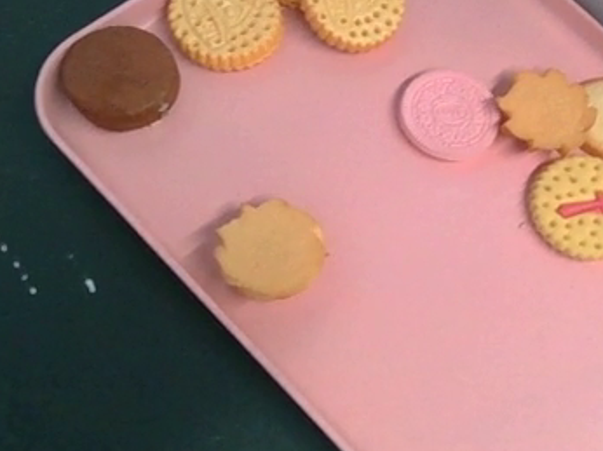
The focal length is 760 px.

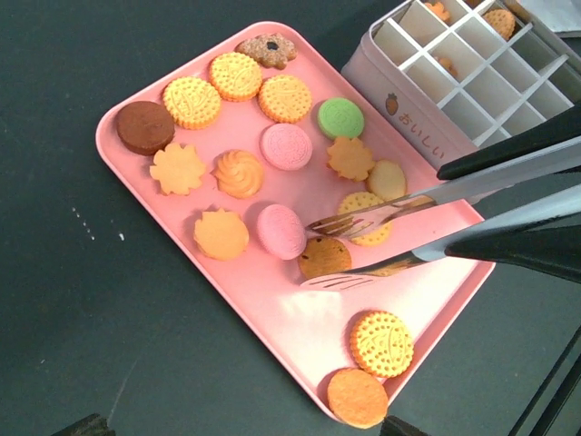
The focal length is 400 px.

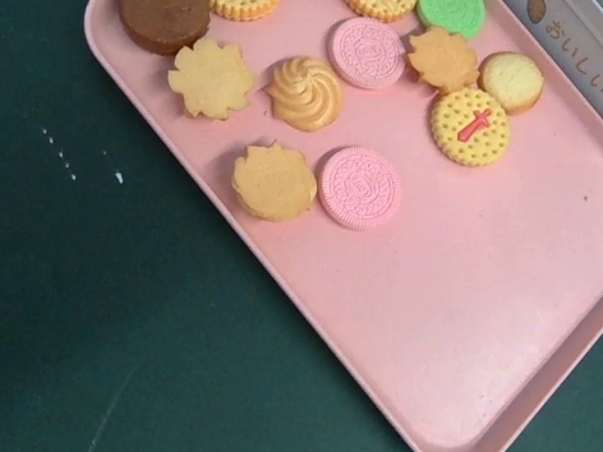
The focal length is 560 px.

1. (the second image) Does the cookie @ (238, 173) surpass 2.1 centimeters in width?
yes
